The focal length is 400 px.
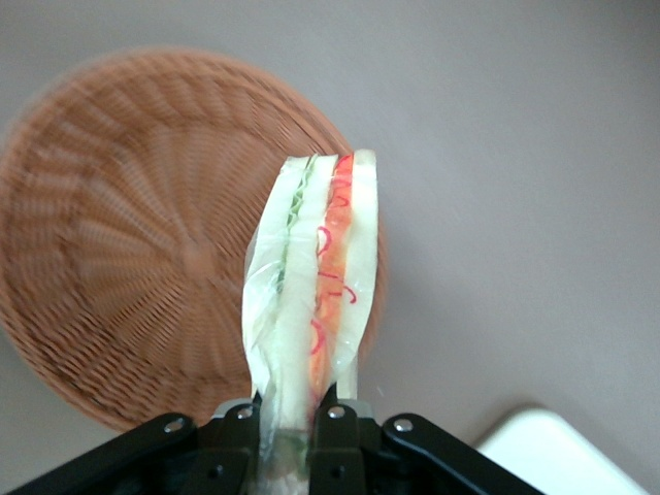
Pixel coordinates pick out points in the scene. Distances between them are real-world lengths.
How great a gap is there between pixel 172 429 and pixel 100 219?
274mm

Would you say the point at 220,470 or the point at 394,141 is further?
the point at 394,141

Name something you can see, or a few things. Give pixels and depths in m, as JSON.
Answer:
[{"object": "sandwich", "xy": [309, 279], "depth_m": 0.139}]

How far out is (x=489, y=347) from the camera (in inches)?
13.97

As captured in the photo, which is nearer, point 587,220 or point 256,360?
point 256,360

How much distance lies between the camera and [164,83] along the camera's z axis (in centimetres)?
27.4

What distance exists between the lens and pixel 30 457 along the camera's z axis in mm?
387

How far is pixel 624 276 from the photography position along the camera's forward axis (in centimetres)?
34.0

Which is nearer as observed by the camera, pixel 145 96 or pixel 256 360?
pixel 256 360

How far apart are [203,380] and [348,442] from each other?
0.909 feet

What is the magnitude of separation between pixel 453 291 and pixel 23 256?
343 mm

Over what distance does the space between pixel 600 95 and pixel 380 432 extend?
12.96 inches

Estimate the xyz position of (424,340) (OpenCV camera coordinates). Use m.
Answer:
(0.081, 0.078, 0.355)

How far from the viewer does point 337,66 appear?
0.312 metres

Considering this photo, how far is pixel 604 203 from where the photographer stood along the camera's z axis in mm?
328

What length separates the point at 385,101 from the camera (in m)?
0.316

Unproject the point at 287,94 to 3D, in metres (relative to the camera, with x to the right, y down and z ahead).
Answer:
(-0.030, -0.105, 0.263)

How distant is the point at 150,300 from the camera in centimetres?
33.9
